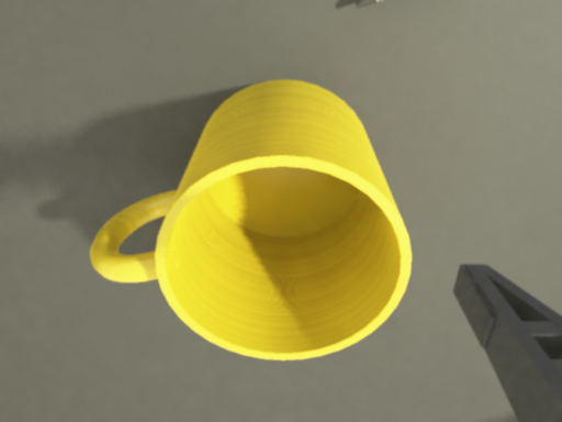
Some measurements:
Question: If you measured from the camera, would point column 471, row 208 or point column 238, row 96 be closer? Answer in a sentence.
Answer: It looks like point column 238, row 96 is nearer.

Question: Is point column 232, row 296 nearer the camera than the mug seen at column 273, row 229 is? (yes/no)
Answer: Yes

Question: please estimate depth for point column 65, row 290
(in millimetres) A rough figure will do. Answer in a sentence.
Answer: It's 255 millimetres away.

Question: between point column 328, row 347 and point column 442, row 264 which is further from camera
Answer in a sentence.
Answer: Point column 442, row 264 is the farther one.

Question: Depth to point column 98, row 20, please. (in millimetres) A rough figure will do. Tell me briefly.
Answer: Roughly 181 millimetres from the viewpoint.

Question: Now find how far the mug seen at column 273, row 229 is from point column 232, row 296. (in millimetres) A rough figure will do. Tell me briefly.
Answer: approx 54 millimetres

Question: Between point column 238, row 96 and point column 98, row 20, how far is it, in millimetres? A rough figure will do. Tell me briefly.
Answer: roughly 63 millimetres

